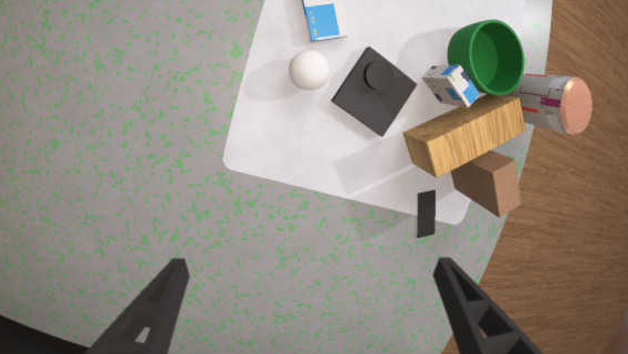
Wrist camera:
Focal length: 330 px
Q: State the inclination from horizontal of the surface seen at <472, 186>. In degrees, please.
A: 90 degrees.
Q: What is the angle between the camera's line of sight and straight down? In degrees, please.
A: 19 degrees.
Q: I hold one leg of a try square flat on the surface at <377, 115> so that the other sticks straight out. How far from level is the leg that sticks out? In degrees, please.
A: 90 degrees.
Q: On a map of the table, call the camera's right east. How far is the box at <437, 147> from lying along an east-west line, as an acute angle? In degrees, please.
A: 23 degrees.
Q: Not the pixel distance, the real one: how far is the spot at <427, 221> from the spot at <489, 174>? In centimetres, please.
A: 13.1 cm.
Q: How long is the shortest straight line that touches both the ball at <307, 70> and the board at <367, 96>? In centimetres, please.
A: 2.1 cm.
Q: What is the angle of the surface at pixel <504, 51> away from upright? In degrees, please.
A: 4 degrees.
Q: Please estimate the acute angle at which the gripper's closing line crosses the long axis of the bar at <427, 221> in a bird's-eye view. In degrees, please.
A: 81 degrees.
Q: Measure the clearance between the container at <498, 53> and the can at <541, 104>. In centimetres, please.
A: 1.0 cm.
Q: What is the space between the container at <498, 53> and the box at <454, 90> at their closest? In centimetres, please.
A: 1.2 cm.
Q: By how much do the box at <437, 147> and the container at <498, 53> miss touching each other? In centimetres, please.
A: 0.7 cm.
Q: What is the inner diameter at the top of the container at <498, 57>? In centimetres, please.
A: 8.2 cm.
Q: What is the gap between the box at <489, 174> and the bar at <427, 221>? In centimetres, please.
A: 2.9 cm.
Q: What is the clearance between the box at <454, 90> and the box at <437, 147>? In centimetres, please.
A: 1.5 cm.
